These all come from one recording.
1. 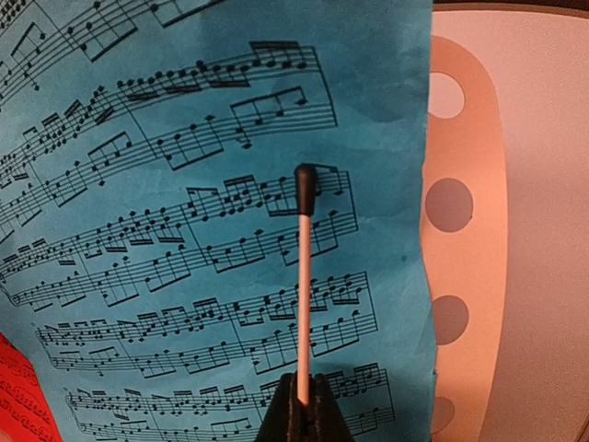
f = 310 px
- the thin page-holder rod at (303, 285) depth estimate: 8.2cm
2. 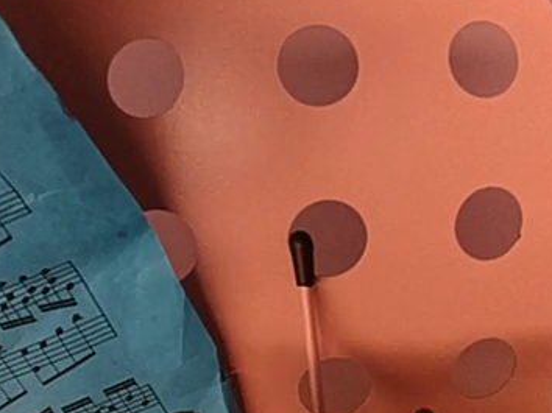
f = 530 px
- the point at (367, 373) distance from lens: 14.1cm
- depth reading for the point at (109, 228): 12.7cm
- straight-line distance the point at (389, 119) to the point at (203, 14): 5.3cm
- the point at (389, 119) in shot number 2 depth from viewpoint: 12.9cm
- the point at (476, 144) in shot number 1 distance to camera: 10.5cm
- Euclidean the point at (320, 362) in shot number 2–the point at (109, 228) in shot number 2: 6.6cm
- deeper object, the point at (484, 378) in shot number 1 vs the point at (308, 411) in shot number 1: The point at (484, 378) in shot number 1
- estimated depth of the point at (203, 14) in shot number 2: 12.4cm
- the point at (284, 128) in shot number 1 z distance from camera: 8.9cm
